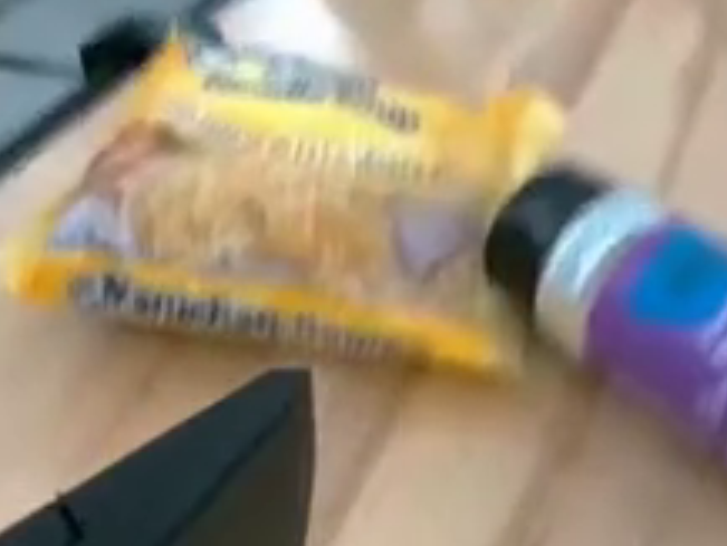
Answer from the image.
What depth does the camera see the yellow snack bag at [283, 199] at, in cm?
About 30.5 centimeters
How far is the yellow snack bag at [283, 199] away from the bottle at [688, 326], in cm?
About 11.8 centimeters
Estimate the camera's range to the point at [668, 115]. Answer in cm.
About 41.0 centimeters
